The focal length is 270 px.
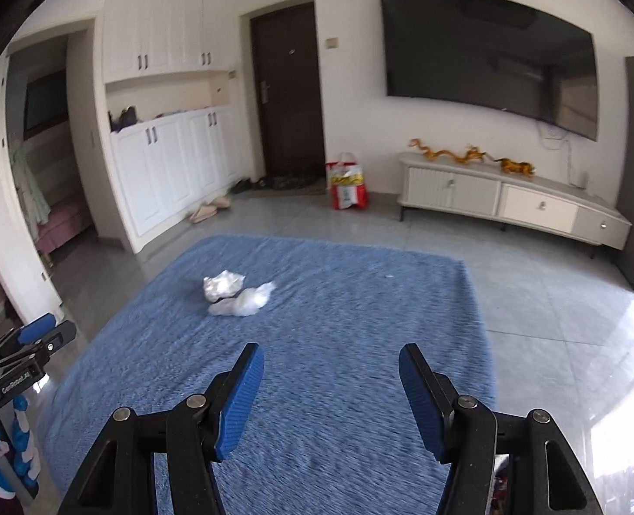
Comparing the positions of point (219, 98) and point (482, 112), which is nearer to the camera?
point (482, 112)

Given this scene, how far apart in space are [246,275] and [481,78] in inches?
70.36

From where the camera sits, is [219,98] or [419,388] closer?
[419,388]

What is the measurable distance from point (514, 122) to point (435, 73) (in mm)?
606

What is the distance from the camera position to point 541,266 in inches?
44.95

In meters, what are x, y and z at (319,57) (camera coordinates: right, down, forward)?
(-0.007, -1.477, 1.570)

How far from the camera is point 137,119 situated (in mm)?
1569

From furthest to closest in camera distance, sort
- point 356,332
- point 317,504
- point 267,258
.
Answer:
point 267,258
point 356,332
point 317,504

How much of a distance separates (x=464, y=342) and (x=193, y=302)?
410 mm

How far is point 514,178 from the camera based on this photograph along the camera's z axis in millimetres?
1258

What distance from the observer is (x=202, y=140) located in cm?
218.3

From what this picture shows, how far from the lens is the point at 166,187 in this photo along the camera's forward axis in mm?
1927

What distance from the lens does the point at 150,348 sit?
12.91 inches

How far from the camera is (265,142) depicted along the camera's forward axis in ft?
9.111

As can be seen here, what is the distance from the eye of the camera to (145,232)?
182.1cm

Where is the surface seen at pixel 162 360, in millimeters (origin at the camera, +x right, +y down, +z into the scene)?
(-217, 137, 308)

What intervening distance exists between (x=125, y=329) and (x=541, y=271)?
173.4 cm

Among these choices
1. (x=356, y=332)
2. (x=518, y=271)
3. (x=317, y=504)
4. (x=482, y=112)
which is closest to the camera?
(x=317, y=504)

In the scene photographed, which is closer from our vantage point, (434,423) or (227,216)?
(434,423)

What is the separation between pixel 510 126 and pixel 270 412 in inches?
77.24

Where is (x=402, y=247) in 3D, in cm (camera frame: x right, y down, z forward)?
(46.1, -5.7, 140.7)

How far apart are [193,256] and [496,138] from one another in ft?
6.009

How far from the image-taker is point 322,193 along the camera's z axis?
7.527ft
